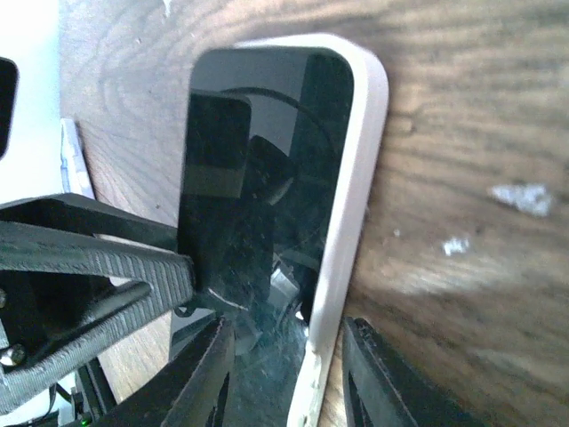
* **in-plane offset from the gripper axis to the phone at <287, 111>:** left: 0.1 cm and up: 5.7 cm
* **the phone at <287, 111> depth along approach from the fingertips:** 2.6 cm
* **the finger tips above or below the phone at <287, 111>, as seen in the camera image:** below
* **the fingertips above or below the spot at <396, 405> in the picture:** above
